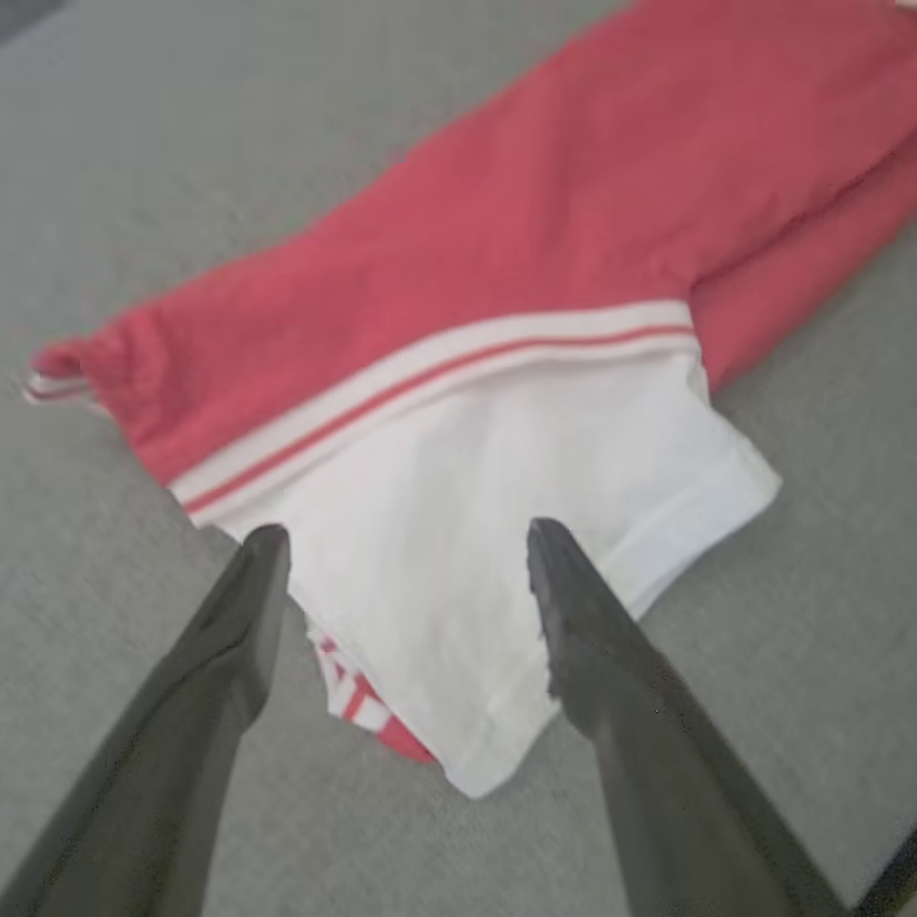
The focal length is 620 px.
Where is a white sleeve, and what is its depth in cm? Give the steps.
Pixel: (484, 460)
Edges: (324, 674), (731, 425)
Size in the image = sqrt((731 - 324)^2 + (674 - 425)^2) = 477 px
Actual size: about 13.8 cm
Depth = focal length * actual size / size in the image = 620 * 13.8 / 477 = 17.9 cm
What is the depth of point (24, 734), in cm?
17.8
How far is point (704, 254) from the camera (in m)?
0.195
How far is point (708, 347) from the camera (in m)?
0.194
